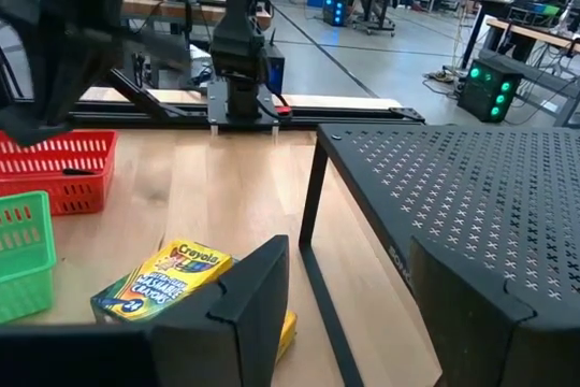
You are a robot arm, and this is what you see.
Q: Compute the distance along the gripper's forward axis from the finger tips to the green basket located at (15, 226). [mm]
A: I'd say 204mm.
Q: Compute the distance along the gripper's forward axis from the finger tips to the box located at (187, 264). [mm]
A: I'd say 182mm.
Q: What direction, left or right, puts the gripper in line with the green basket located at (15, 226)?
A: Left!
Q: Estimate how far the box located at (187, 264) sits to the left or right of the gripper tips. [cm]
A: For the box located at (187, 264): 13.4cm to the left.
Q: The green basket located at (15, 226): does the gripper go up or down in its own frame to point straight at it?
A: In the gripper's frame, the vertical direction toward the green basket located at (15, 226) is down.
